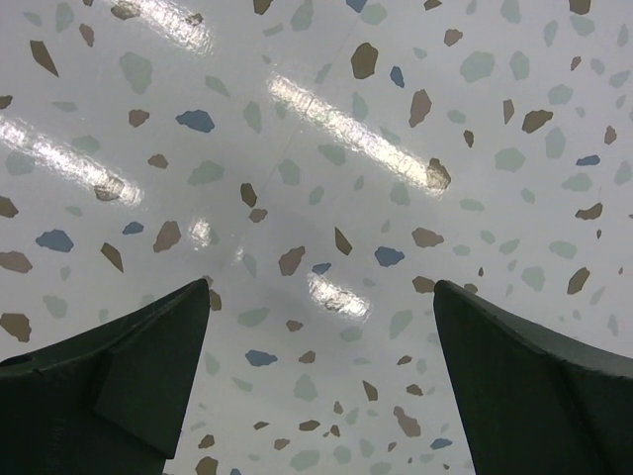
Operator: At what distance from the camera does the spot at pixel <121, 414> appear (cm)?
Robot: Depth: 8.5 cm.
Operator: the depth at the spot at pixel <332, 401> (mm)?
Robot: 260 mm from the camera.
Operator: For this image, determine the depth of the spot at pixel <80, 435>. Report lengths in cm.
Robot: The camera is 7.1 cm from the spot at pixel <80, 435>.
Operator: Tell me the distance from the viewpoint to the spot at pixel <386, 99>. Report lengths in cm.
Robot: Somewhere near 21.9 cm.
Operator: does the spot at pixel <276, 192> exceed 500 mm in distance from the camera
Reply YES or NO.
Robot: NO.
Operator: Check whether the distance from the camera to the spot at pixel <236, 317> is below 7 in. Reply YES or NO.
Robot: NO.
